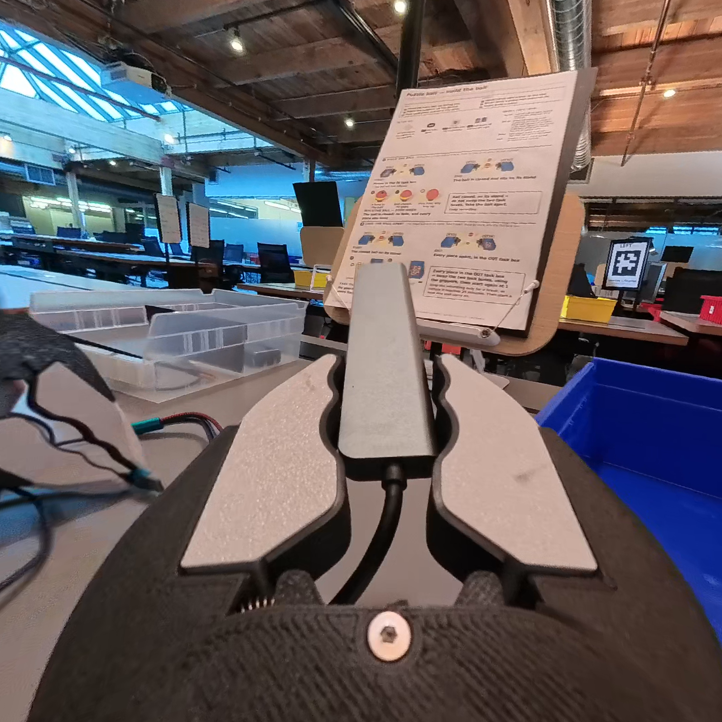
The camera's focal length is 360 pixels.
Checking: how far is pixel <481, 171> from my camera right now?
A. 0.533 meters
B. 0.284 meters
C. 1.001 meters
A
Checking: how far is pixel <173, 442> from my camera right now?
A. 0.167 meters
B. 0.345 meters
B
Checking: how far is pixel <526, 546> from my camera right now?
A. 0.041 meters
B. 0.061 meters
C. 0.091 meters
B
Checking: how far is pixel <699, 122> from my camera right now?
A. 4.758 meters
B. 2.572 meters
A
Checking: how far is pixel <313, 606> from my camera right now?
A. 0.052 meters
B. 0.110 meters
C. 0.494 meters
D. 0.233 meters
A
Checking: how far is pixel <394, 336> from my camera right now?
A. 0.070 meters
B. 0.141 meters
B
